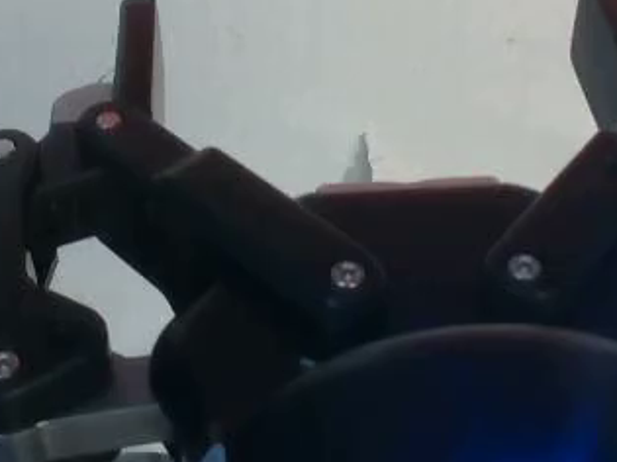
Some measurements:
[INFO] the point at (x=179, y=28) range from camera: 25.4 inches
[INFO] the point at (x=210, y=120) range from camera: 27.3 inches
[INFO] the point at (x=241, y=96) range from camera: 26.9 inches
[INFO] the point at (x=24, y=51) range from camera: 25.6 inches
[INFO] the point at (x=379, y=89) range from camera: 26.9 inches
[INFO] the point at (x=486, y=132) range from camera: 28.1 inches
